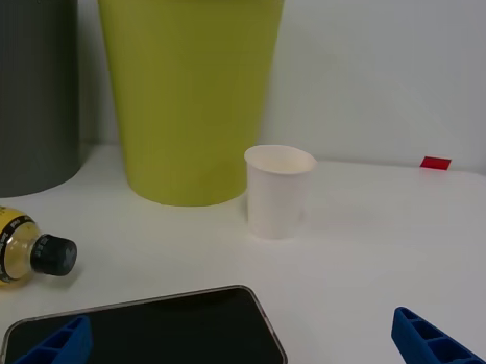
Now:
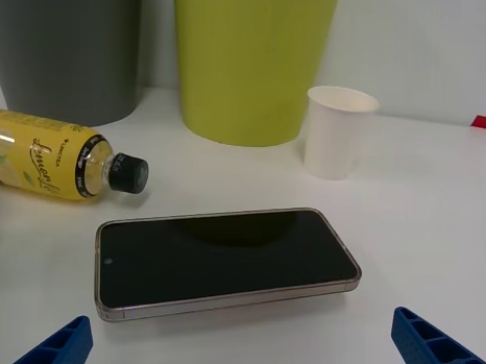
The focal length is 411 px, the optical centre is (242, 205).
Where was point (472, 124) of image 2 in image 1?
[421, 165]
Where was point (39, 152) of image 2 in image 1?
out of view
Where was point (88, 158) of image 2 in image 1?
[8, 242]
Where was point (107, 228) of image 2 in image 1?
[17, 330]
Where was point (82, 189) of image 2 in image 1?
[3, 275]
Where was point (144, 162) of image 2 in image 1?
[70, 242]
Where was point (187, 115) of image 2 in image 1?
[129, 176]
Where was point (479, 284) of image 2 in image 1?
hidden
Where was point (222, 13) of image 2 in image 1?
[153, 80]
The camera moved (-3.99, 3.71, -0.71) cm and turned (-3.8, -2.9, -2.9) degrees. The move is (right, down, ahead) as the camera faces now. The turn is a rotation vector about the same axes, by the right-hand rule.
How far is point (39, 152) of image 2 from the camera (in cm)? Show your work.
Match in image 1: out of view, so can't triangulate
Estimated depth ≈ 32.1 cm
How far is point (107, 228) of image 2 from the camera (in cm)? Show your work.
Match in image 1: (17, 330)
Lens distortion: small
With the camera's turn undone = (17, 330) rotated by (3.8, 2.9, 2.9) degrees = (42, 288)
Shift in x = 42 - 107 = -65 px
Pixels from centre = 42 - 242 = -200 px
Depth = (focal length * move right - pixels from centre * move ahead) / shift = (411 * (-3.99) - (-200) * (-0.71)) / (-65) = (-1639.89 - 142) / (-65) = -1781.89 / (-65) = 27.4 cm
